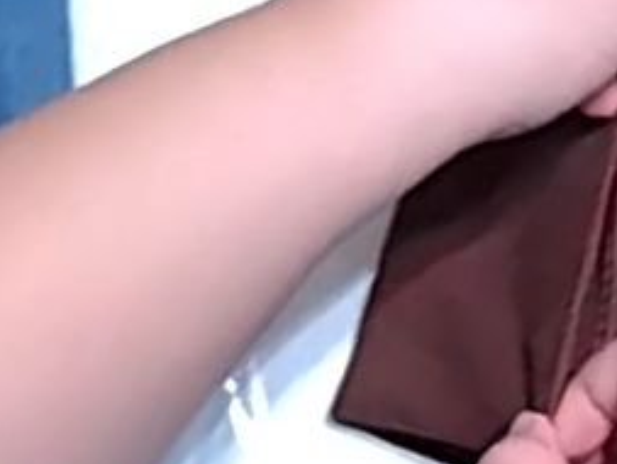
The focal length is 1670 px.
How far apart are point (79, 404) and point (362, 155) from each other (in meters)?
0.08

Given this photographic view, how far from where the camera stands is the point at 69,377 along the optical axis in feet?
1.15

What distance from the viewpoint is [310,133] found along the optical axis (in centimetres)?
36.2

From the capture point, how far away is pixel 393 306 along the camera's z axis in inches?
20.25

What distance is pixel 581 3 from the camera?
15.60 inches

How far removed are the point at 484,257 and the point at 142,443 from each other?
15.5 cm

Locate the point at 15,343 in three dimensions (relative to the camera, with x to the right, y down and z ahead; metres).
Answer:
(-0.059, 0.022, 0.344)

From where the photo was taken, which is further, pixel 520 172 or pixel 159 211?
pixel 520 172

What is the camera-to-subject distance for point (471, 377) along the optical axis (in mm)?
477

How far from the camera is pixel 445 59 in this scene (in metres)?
0.38

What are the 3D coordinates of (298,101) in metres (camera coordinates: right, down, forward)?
(-0.002, -0.028, 0.363)

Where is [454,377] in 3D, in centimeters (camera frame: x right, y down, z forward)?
(4.2, 4.2, 48.0)

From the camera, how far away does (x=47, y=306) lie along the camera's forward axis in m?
0.35

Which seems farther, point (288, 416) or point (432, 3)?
point (288, 416)

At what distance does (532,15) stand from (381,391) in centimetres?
15.4

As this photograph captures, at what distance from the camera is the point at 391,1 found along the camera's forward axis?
0.38 meters

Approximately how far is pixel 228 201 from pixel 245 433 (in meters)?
0.19

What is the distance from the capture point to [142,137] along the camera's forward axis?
13.99 inches

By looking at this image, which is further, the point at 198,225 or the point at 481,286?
the point at 481,286

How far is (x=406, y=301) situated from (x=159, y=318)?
16.5 centimetres

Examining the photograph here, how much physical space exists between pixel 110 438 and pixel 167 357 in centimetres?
2.1
